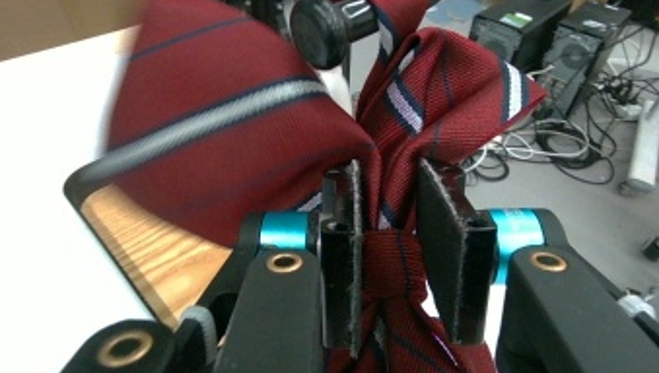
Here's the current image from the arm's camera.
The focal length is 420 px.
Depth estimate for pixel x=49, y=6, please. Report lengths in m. 1.511 meters.
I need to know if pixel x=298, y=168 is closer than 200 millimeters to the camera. Yep.
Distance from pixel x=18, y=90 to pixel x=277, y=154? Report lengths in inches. 15.4 inches.
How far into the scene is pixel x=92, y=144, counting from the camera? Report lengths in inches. 12.9 inches.
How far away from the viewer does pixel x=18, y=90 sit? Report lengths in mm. 389 millimeters.
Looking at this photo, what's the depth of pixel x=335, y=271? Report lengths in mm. 79 millimeters.
